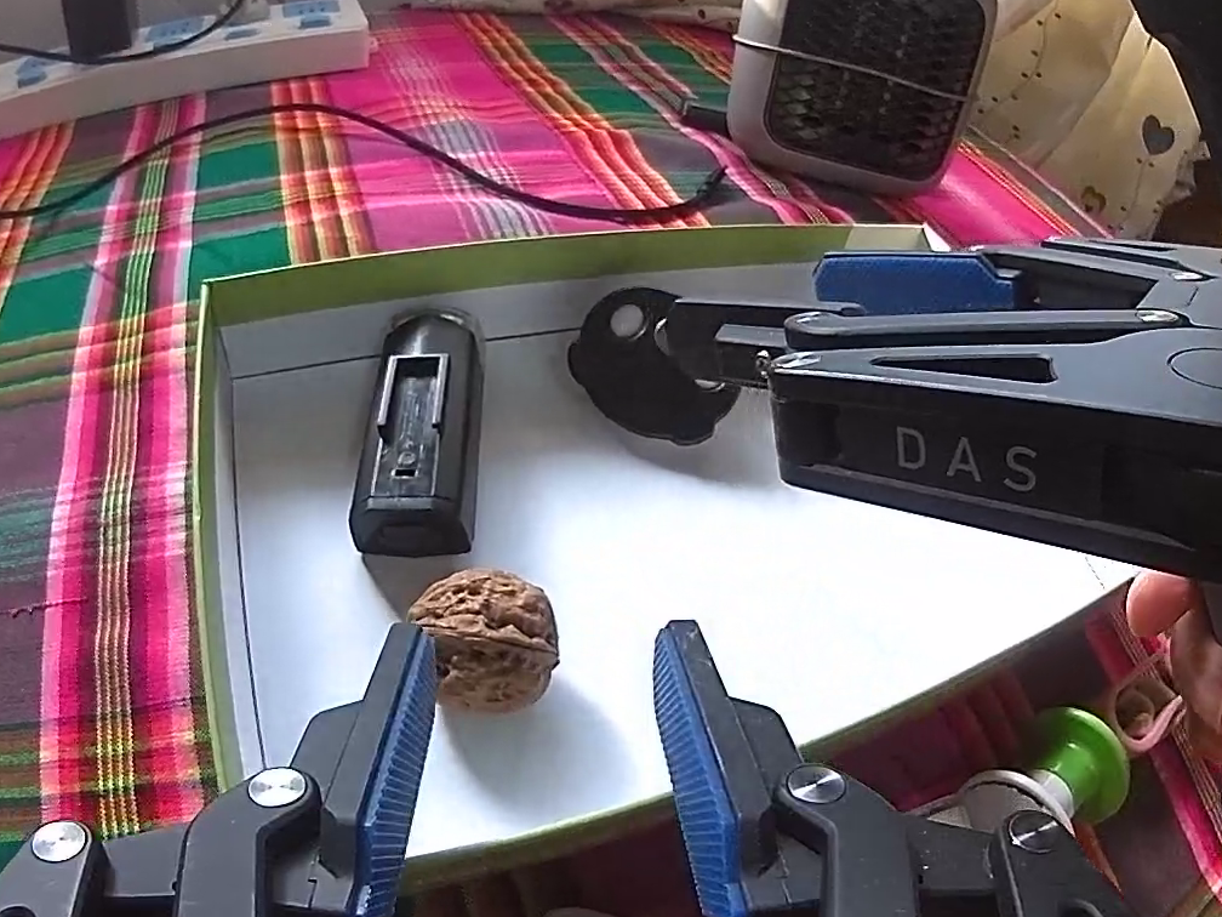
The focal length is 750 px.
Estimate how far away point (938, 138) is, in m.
0.292
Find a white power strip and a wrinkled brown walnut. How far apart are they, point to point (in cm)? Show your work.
White power strip: pixel (309, 35), depth ≈ 34.1 cm
Wrinkled brown walnut: pixel (491, 626), depth ≈ 13.4 cm
Gap across the image ≈ 27.9 cm
Depth gap = 34.1 - 13.4 = 20.7 cm
Distance = √(gap across the image² + depth gap²) = √(27.9² + 20.7²) = 34.7 cm
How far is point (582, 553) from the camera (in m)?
0.176
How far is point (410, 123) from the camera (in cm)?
31.9
